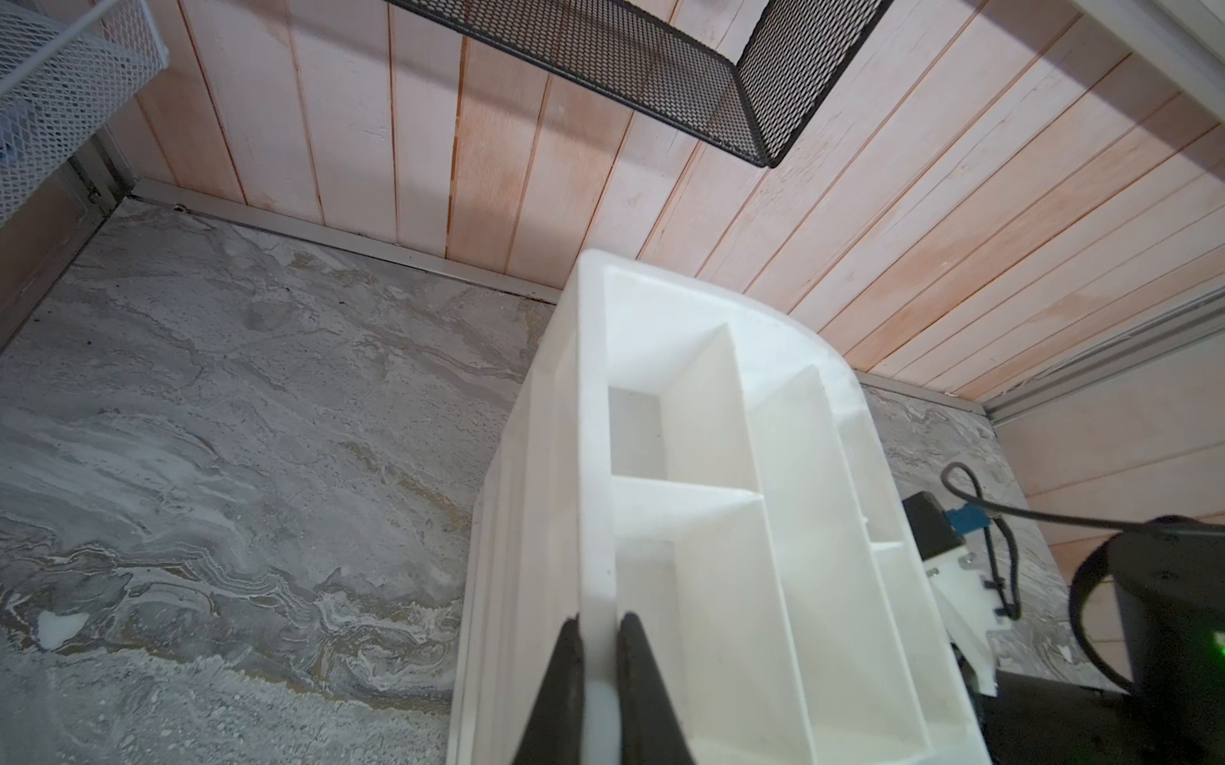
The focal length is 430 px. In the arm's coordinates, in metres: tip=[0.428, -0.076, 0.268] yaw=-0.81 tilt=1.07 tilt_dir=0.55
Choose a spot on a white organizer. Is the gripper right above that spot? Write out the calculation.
White organizer: at (691, 495)
Going straight down, the gripper lands at: (475, 664)
Gap right in the picture ≈ 0.047 m
Gap up in the picture ≈ 0.045 m
Picture right, in the arm's axes = (cos(yaw), sin(yaw)) = (cos(-0.81), sin(-0.81)) = (0.689, -0.724)
Picture up, in the arm's axes = (-sin(yaw), cos(yaw)) = (0.724, 0.689)
Move = gap right * picture right + gap up * picture up = 0.047 * (0.689, -0.724) + 0.045 * (0.724, 0.689) = (0.065, -0.003) m
Target = tip + move = (0.428, -0.076) + (0.065, -0.003) = (0.493, -0.079) m
Distance to move = sqrt(0.065^2 + (-0.003)^2) = 0.065 m
Lined up (within 0.02 m)? 0.065 >= 0.02, so no
